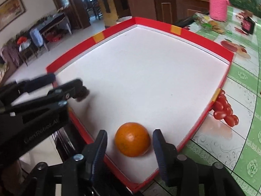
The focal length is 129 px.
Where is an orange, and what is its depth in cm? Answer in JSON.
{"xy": [132, 139], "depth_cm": 10.4}
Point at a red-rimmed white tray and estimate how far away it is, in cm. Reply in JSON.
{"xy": [222, 53], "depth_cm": 18.3}
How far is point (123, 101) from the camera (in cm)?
16.9
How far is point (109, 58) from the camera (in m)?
0.23
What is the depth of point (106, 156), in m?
0.13
